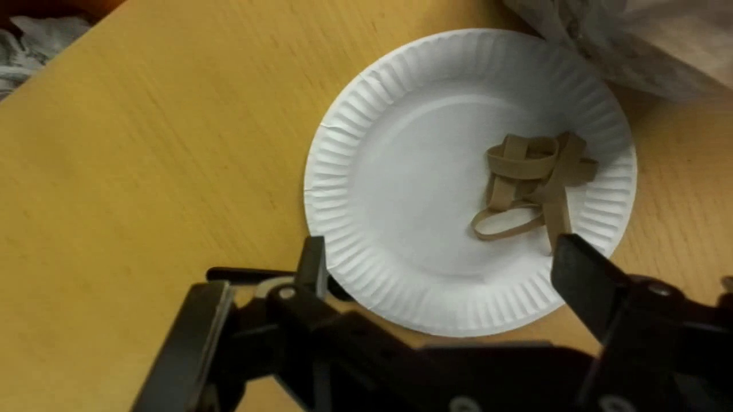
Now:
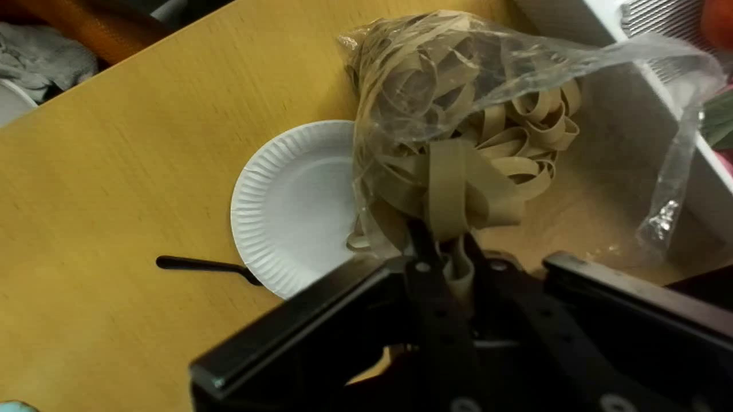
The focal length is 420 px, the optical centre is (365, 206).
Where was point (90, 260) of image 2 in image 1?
[123, 281]
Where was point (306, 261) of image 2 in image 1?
[413, 260]
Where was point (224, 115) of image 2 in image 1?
[288, 49]
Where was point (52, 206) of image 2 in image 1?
[70, 210]
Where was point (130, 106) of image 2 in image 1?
[160, 52]
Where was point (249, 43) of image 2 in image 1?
out of view
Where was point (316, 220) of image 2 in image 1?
[426, 196]
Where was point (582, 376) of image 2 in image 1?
on the gripper
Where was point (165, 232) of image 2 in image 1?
[216, 233]
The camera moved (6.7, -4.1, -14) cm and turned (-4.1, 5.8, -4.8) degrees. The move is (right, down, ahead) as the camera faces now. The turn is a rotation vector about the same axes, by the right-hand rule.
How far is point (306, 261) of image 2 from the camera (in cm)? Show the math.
Same point in image 1: (413, 260)
Lens distortion: small
With the camera's turn undone = (413, 260) rotated by (4.1, -5.8, 4.8) degrees = (367, 231)
Parallax in x = 367 - 306 = 61 px
Pixels from centre = 367 - 365 = 2 px
Depth = (focal length * move right - pixels from centre * move ahead) / parallax = (420 * 6.7 - 2 * (-14)) / 61 = (2814 - (-28)) / 61 = 2842 / 61 = 46.6 cm
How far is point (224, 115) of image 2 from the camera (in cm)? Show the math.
Same point in image 1: (288, 49)
Lens distortion: small
With the camera's turn undone = (288, 49) rotated by (4.1, -5.8, 4.8) degrees = (256, 1)
Parallax in y = 1 - 115 = -114 px
Pixels from centre = 1 - 206 = -205 px
Depth = (focal length * move down - pixels from centre * move ahead) / parallax = (420 * (-4.1) - (-205) * (-14)) / (-114) = (-1722 - 2870) / (-114) = -4592 / (-114) = 40.3 cm
